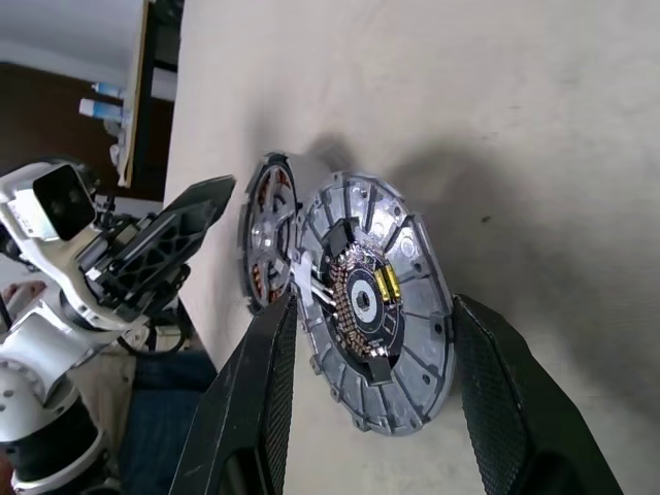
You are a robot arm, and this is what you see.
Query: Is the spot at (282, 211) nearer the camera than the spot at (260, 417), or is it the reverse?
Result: spot at (260, 417)
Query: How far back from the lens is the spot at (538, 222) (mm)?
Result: 104
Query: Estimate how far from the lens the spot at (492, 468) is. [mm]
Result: 72
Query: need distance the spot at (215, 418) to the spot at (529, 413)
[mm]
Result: 49
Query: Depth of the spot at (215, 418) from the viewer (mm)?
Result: 64
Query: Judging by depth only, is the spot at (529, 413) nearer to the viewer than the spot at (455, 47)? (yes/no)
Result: yes
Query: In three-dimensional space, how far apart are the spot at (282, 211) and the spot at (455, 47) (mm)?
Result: 99
